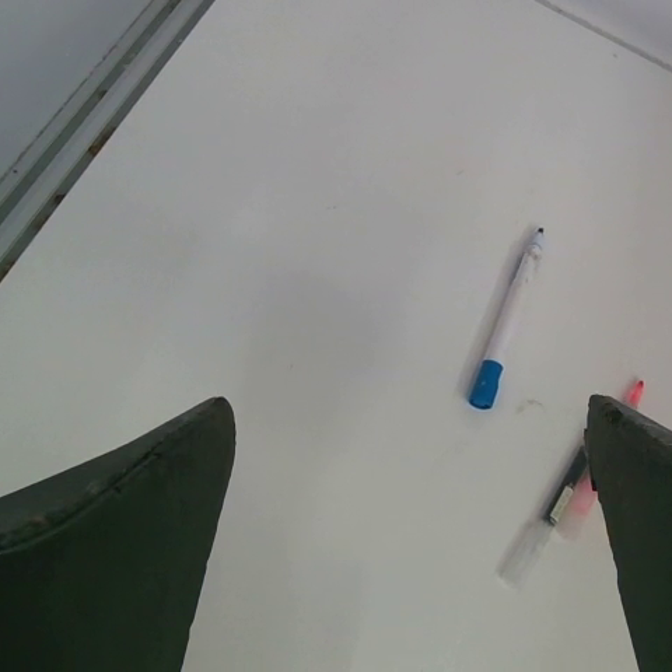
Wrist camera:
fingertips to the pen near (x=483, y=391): 26.8 centimetres
